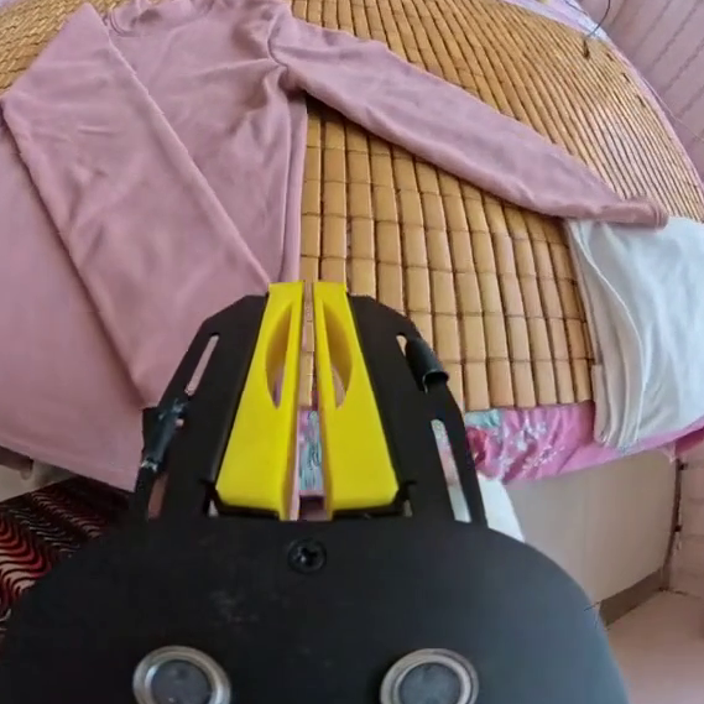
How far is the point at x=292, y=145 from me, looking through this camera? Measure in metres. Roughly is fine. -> Around 0.32m.
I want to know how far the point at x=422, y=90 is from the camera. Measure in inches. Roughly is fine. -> Around 15in.
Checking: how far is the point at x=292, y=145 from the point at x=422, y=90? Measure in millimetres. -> Around 216mm.
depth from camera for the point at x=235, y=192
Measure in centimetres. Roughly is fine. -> Around 29cm.
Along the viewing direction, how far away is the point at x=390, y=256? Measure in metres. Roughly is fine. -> Around 0.32m.
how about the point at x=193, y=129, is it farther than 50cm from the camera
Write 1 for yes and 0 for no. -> 0
